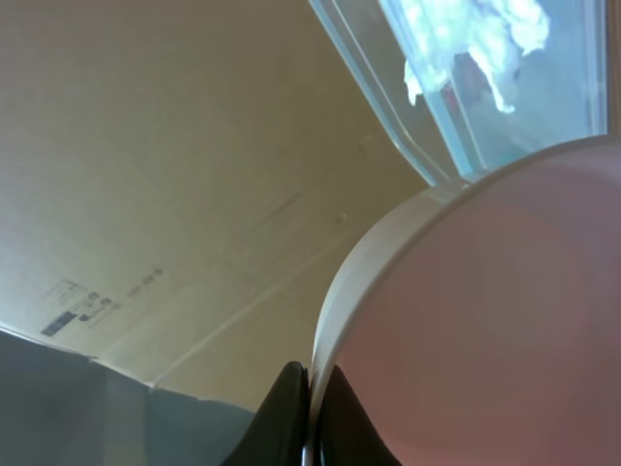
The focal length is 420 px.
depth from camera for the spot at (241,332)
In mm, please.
roughly 871 mm
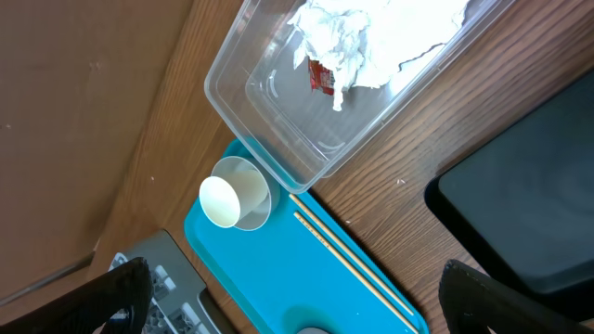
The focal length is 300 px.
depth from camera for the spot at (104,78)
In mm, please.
roughly 485 mm
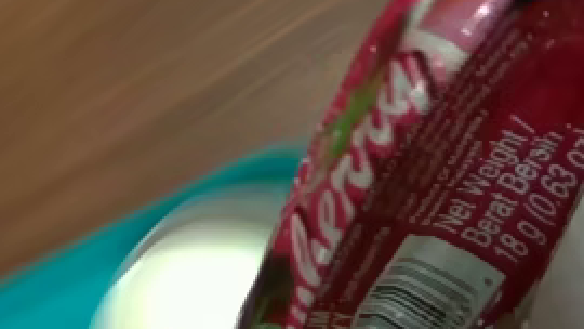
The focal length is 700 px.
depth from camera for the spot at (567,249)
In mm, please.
roughly 290 mm
